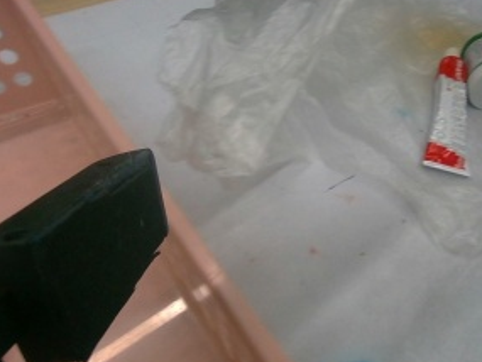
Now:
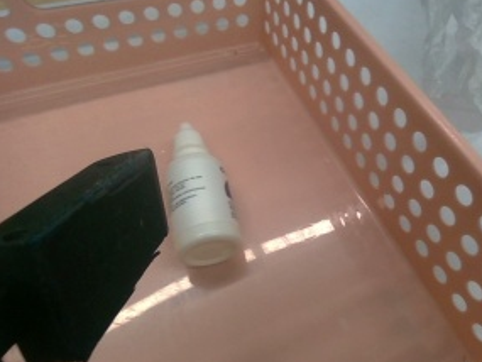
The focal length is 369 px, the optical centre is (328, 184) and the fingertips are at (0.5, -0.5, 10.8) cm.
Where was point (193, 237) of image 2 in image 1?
out of view
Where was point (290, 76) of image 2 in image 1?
[85, 136]
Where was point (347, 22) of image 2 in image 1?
[74, 85]
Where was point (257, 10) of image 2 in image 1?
[39, 65]
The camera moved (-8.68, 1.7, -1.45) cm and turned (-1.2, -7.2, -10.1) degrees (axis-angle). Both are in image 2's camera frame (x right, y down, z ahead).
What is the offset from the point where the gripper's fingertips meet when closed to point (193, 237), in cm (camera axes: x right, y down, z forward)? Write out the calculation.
In image 1: out of view, so can't triangulate
Estimated depth ≈ 16.2 cm
Right of the camera = (x - centre x) * depth / focal length = (193 - 328) * 16.2 / 369 = -5.9 cm
Down from the camera = (y - centre y) * depth / focal length = (237 - 184) * 16.2 / 369 = 2.3 cm
From the fingertips = (right, down, depth) - fingertips = (-5.9, 2.3, 16.2) - (0.5, -0.5, 10.8) = (-6.4, 2.8, 5.4) cm
Between the fingers? no
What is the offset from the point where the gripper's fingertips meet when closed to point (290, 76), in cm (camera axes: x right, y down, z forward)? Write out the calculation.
In image 1: (85, 136)
Lens distortion: small
Without the rotation = (85, 136) rotated by (1.2, 7.2, 10.1) degrees = (157, 96)
Shift in x = 157 - 290 = -133 px
Pixels from centre = 157 - 328 = -171 px
Depth = (focal length * move right - pixels from centre * move ahead) / shift = (369 * (-8.68) - (-171) * (-1.45)) / (-133) = (-3202.92 - 247.95) / (-133) = -3450.87 / (-133) = 25.9 cm
Right of the camera = (x - centre x) * depth / focal length = (290 - 328) * 25.9 / 369 = -2.7 cm
Down from the camera = (y - centre y) * depth / focal length = (76 - 184) * 25.9 / 369 = -7.6 cm
From the fingertips = (right, down, depth) - fingertips = (-2.7, -7.6, 25.9) - (0.5, -0.5, 10.8) = (-3.2, -7.1, 15.1) cm
Between the fingers? no
